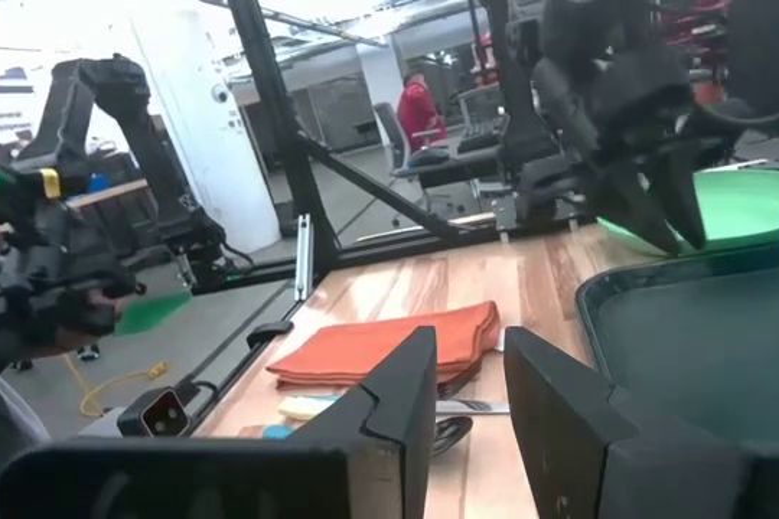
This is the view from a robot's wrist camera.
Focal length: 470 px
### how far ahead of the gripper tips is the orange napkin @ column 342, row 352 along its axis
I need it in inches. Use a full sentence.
The orange napkin @ column 342, row 352 lies ahead of the gripper tips, along the gripper axis, by 13.4 inches.

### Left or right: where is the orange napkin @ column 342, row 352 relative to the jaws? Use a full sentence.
To center on the orange napkin @ column 342, row 352, the arm must translate left.

